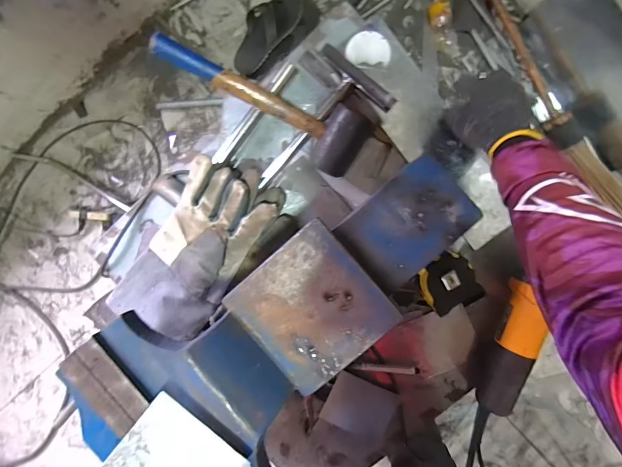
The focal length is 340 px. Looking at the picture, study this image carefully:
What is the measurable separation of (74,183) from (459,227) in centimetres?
122.4

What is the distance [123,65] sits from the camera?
3.701 feet

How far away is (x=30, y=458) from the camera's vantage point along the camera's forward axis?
1.257m

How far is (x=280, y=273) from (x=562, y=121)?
0.973 meters

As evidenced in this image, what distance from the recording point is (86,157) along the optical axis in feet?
3.756

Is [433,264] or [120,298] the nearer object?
[433,264]

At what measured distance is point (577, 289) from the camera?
297 mm

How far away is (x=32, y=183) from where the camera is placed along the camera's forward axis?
116.2 centimetres

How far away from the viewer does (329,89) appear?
0.548 m

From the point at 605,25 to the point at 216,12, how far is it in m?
1.157

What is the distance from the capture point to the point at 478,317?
556 millimetres

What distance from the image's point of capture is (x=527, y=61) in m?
0.977

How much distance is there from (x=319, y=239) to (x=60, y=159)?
3.786ft

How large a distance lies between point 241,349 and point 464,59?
1.050 metres

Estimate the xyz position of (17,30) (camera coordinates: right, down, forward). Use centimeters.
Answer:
(-71.4, -49.4, 83.9)

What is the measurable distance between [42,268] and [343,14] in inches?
49.62

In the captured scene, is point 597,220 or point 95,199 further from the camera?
point 95,199

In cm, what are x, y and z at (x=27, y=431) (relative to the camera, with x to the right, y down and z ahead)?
(-101.3, 70.7, 123.4)

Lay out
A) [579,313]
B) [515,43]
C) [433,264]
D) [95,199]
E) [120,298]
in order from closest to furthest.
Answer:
[579,313] < [433,264] < [120,298] < [515,43] < [95,199]

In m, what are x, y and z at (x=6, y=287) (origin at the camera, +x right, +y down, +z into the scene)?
(-1.048, 0.187, 1.187)

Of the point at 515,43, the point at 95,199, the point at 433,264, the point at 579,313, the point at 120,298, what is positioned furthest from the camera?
the point at 95,199

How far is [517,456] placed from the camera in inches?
43.10

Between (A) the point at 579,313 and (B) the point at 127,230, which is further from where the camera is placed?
(B) the point at 127,230
